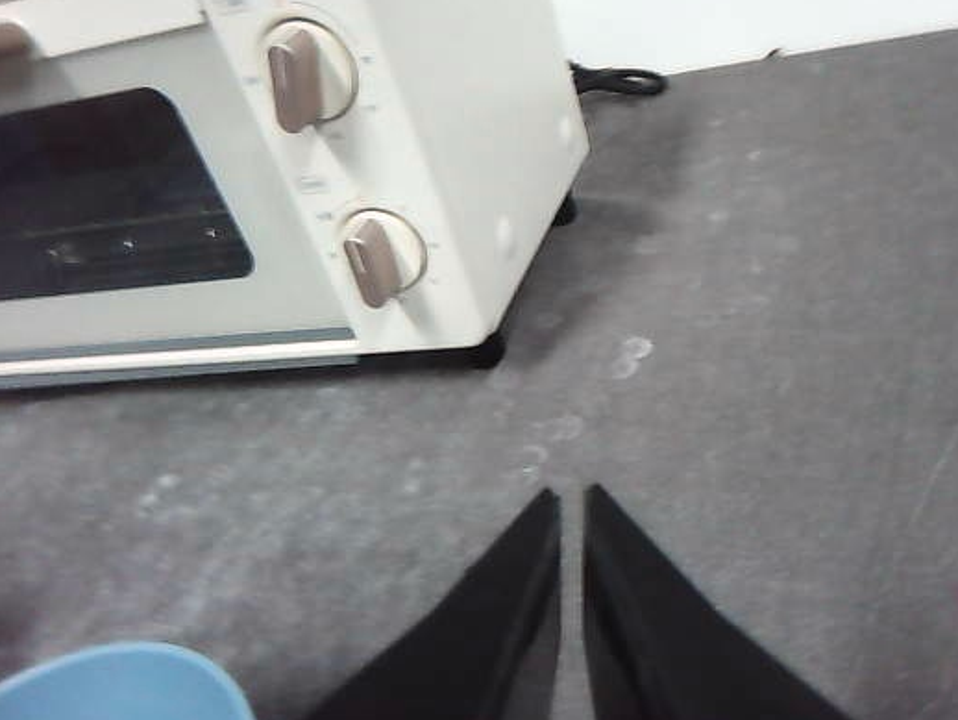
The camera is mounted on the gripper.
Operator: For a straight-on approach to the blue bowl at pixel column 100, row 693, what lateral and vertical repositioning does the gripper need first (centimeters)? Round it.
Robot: Shift 12 centimetres left and 10 centimetres down.
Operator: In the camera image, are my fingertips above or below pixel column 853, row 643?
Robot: The fingertips appear above pixel column 853, row 643 in the camera image.
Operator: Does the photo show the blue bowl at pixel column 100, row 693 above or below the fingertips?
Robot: In the photo, the blue bowl at pixel column 100, row 693 is below the fingertips.
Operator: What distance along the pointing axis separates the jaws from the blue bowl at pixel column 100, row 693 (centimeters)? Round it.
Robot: 6 centimetres.
